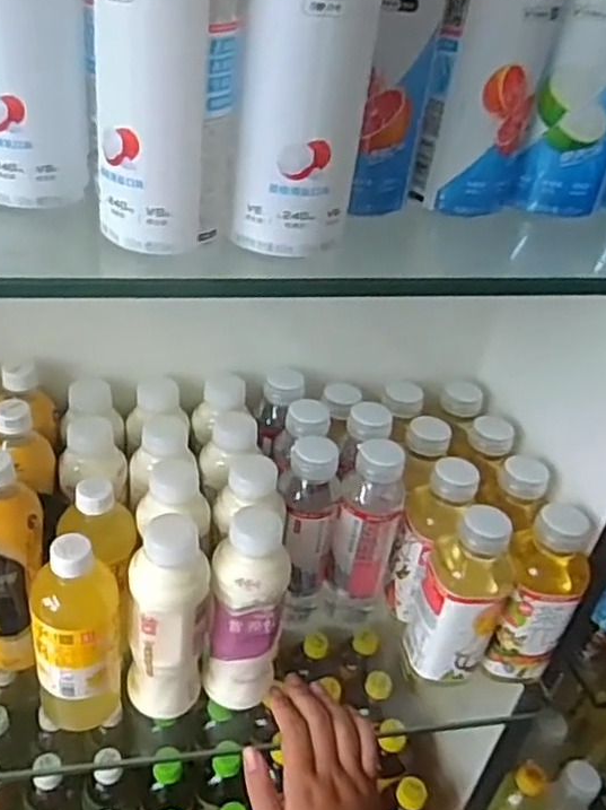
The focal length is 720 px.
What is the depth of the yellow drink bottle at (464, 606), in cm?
61.8
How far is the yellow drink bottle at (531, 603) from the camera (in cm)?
62.5
